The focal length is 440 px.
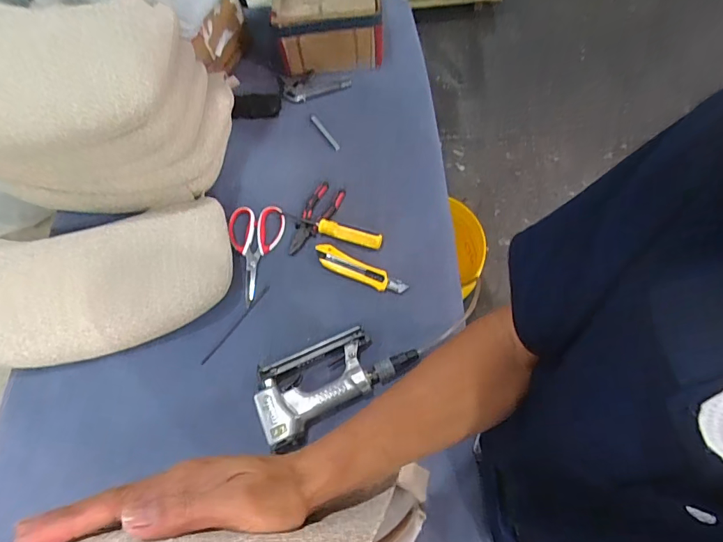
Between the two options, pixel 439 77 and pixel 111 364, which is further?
pixel 439 77

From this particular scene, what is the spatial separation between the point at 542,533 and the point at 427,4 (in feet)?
5.993

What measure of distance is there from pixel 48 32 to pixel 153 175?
0.238 m

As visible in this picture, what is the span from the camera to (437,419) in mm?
351

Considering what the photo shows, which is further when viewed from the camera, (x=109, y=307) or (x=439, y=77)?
(x=439, y=77)

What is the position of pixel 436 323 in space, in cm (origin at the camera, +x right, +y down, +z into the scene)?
(12.3, 8.7, 72.9)

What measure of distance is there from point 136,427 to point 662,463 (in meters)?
0.716

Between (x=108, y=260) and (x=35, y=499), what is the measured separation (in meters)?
0.379

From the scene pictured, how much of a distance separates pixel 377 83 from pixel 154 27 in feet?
1.478

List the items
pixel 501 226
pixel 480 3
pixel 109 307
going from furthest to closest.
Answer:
pixel 480 3 > pixel 501 226 > pixel 109 307

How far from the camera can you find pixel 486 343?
0.386 metres

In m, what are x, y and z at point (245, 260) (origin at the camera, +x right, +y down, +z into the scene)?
(-0.208, -0.019, 0.795)

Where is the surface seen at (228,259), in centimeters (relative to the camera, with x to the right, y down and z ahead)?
(-21.6, -1.9, 71.8)

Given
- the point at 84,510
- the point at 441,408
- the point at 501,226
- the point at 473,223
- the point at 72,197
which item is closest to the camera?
the point at 84,510

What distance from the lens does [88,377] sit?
0.744 meters

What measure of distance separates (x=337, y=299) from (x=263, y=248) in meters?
0.164

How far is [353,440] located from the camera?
0.321 meters

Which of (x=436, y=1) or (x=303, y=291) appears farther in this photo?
(x=436, y=1)

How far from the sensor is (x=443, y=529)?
1.975 feet

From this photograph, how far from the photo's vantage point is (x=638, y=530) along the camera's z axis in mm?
247

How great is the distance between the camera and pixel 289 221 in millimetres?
817

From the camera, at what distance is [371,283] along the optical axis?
747 millimetres

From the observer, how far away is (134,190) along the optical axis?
786mm
